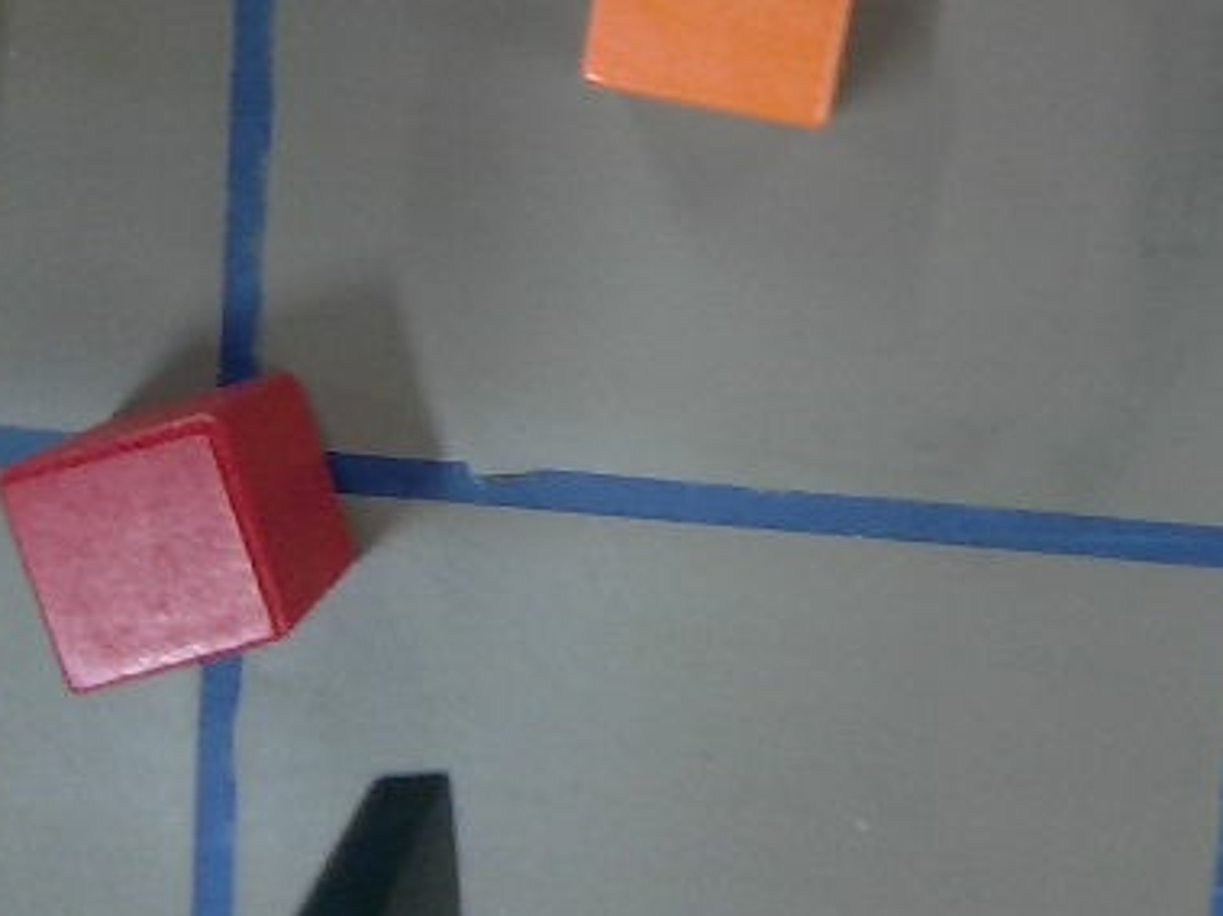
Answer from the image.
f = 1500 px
Measure the width of the red block from the image.
a: 4.6 inches b: 2.5 inches
b: 2.5 inches
depth from camera for the red block
a: 21.7 inches b: 12.0 inches
b: 12.0 inches
